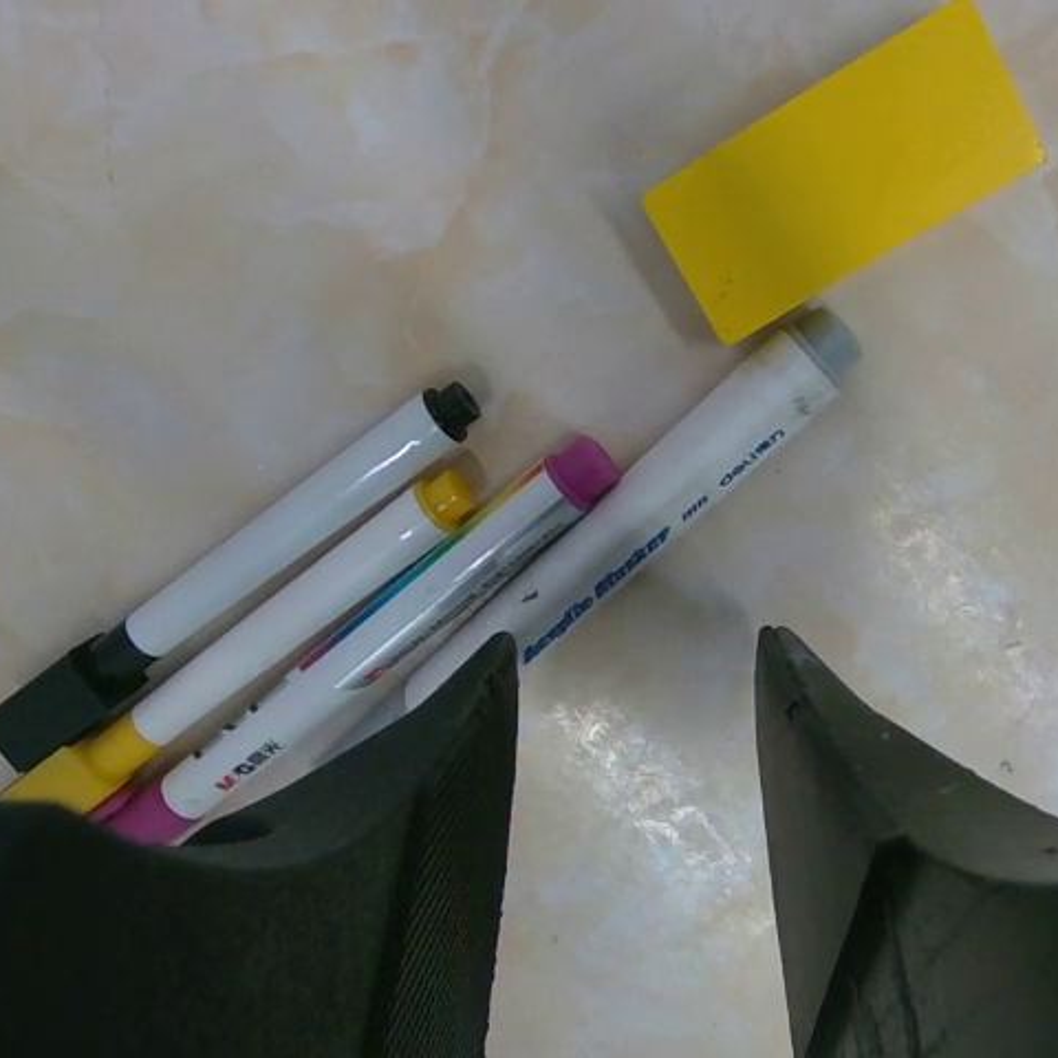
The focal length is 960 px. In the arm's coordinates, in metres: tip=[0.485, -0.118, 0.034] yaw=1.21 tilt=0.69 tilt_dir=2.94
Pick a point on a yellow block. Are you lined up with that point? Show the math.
Yellow block: pixel (904, 137)
Spot straight below the gripper: (652, 630)
Gap right in the image ~ 0.036 m
Gap up in the image ~ 0.075 m
Image right, in the arm's axes = (cos(yaw), sin(yaw)) = (cos(1.21), sin(1.21)) = (0.353, 0.936)
Image up, in the arm's axes = (-sin(yaw), cos(yaw)) = (-0.936, 0.353)
Move = gap right * image right + gap up * image up = 0.036 * (0.353, 0.936) + 0.075 * (-0.936, 0.353) = (-0.057, 0.060) m
New position = tip + move = (0.485, -0.118) + (-0.057, 0.060) = (0.428, -0.058) m
Length of the move = sqrt((-0.057)**2 + 0.060**2) = 0.083 m
Lined up (within 0.02 m)? 0.083 >= 0.02, so no
